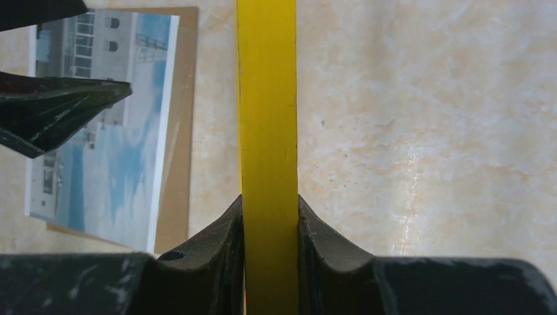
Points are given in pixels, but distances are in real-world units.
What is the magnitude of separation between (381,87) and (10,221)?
2.429 ft

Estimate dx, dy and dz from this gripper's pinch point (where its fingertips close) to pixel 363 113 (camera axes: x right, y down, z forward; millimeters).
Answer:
(120, -84, 238)

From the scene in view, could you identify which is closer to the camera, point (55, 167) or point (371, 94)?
point (371, 94)

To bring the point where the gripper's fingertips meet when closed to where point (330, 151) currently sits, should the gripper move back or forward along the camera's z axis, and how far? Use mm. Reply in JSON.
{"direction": "forward", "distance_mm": 254}

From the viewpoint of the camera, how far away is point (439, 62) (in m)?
0.359

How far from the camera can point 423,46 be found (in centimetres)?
36.1

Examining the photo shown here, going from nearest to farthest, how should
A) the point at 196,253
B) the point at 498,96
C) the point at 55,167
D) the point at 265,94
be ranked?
1. the point at 196,253
2. the point at 265,94
3. the point at 498,96
4. the point at 55,167

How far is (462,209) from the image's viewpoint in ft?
1.213

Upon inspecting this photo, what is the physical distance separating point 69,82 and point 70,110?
0.94 inches

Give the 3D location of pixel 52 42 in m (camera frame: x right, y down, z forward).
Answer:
(-0.400, -0.207, 0.495)

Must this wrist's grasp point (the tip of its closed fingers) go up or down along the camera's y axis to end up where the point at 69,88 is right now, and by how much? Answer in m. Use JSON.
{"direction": "up", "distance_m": 0.068}

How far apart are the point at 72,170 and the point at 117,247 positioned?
0.163m

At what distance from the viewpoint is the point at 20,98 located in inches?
6.32

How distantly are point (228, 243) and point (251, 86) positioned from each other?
0.171 feet

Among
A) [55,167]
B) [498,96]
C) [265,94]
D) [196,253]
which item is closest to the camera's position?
[196,253]

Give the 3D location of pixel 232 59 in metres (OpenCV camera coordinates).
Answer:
(-0.069, -0.150, 0.424)

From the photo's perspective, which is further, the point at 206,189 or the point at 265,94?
the point at 206,189

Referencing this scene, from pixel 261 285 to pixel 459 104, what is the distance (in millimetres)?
365

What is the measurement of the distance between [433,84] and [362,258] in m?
0.365

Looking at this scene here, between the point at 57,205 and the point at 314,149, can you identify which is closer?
the point at 314,149

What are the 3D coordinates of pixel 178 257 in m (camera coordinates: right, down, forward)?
(-0.025, 0.024, 0.070)

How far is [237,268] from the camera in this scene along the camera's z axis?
9.5 cm

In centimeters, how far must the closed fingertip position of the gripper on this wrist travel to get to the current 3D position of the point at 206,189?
32.8

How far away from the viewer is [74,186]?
1.693 feet

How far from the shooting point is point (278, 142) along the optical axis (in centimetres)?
10.1

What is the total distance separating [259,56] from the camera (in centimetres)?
9.7

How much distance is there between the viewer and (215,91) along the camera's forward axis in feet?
1.429
